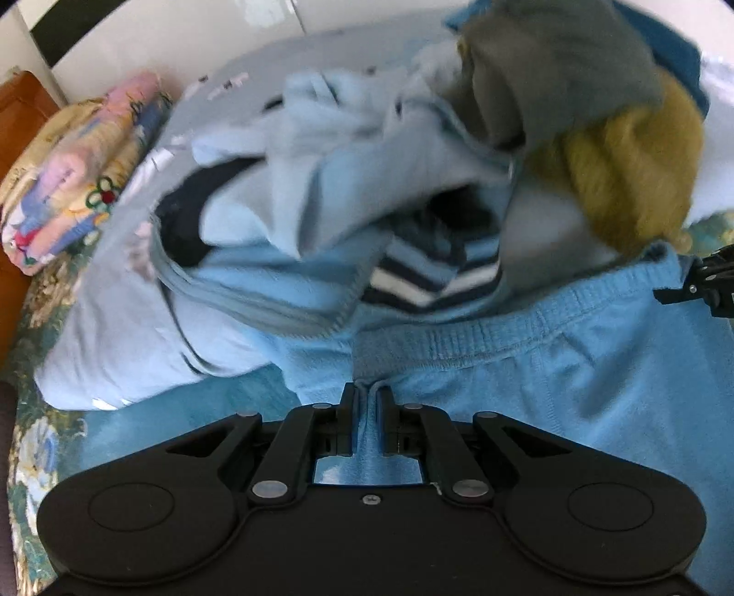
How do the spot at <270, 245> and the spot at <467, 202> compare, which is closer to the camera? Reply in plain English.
Weighing the spot at <270, 245> against the spot at <467, 202> for camera distance, the nearer is the spot at <270, 245>.

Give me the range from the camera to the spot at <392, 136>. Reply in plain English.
From the viewpoint of this photo, the spot at <392, 136> is 173 millimeters away.

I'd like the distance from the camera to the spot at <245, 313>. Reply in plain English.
Looking through the camera, the spot at <245, 313> is about 181 millimeters away.

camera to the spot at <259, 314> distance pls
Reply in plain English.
The spot at <259, 314> lies at roughly 176 millimeters from the camera.

